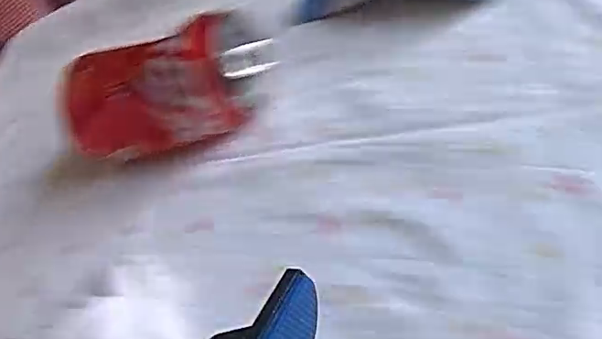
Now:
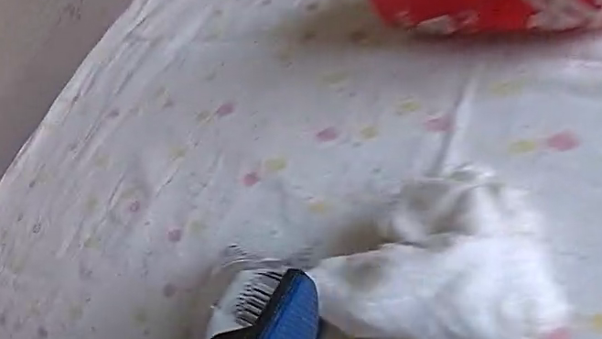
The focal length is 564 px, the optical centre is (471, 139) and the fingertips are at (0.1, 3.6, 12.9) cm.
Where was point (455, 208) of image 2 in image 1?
[102, 280]
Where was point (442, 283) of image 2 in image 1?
[84, 325]
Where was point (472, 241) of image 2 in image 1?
[110, 299]
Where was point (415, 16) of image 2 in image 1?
[106, 151]
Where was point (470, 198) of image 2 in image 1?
[111, 272]
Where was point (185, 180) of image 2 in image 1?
out of view
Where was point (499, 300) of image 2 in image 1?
[128, 337]
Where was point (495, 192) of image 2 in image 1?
[137, 267]
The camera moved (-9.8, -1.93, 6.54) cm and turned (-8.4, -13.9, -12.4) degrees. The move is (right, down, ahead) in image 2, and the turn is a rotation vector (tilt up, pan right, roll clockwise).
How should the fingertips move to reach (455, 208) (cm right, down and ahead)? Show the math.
Match in image 1: (102, 280)
Lens distortion: too large to triangulate
Depth ≈ 15.4 cm
Right of the camera = (x - centre x) × depth / focal length = (455 - 471) × 15.4 / 564 = -0.4 cm
Down from the camera = (y - centre y) × depth / focal length = (208 - 139) × 15.4 / 564 = 1.9 cm
Offset = (right, down, depth) - fingertips = (-0.4, 1.9, 15.4) - (0.1, 3.6, 12.9) = (-0.5, -1.7, 2.5) cm
If I closed now, would that point be between the fingertips? no
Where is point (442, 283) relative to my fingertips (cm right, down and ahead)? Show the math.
Match in image 1: (84, 325)
Lens distortion: too large to triangulate
Depth ≈ 13.0 cm
Right of the camera = (x - centre x) × depth / focal length = (442 - 471) × 13.0 / 564 = -0.7 cm
Down from the camera = (y - centre y) × depth / focal length = (283 - 139) × 13.0 / 564 = 3.3 cm
Offset = (right, down, depth) - fingertips = (-0.7, 3.3, 13.0) - (0.1, 3.6, 12.9) = (-0.8, -0.3, 0.1) cm
If I closed now, would that point be between the fingertips? yes
